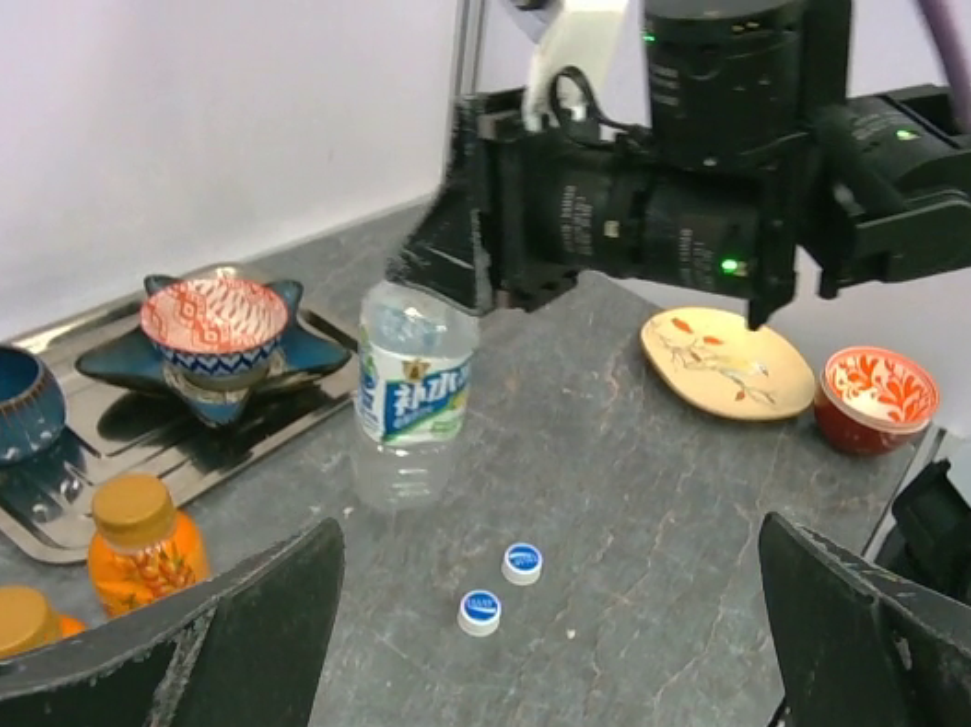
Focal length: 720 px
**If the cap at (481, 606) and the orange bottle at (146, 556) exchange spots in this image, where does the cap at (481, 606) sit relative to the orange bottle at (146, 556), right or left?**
Left

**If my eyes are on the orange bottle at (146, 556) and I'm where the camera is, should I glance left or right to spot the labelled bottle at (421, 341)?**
Right

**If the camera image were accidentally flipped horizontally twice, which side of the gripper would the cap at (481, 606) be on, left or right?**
Left

